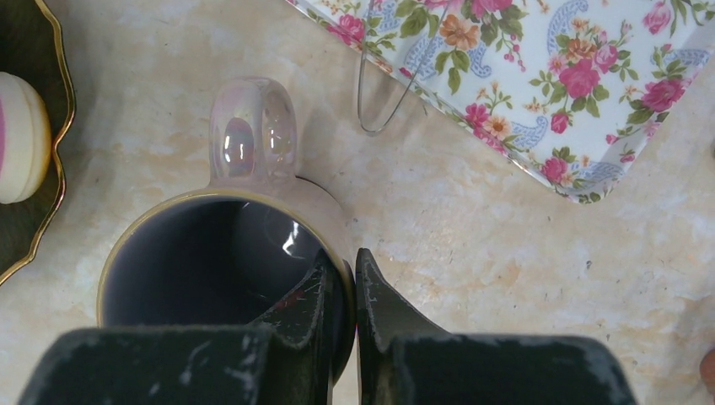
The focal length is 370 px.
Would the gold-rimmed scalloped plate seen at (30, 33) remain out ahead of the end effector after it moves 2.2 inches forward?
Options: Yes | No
Yes

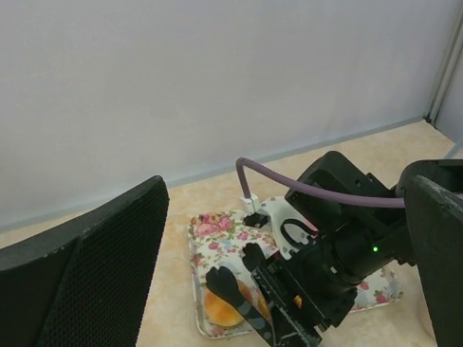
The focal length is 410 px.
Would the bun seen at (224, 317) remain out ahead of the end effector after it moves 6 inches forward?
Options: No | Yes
No

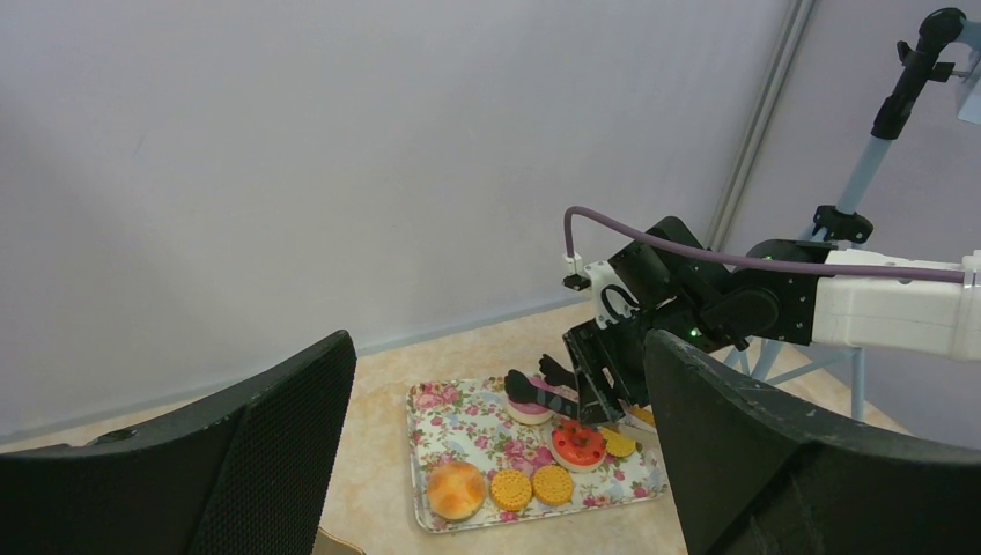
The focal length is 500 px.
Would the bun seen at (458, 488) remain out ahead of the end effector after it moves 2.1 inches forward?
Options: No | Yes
Yes

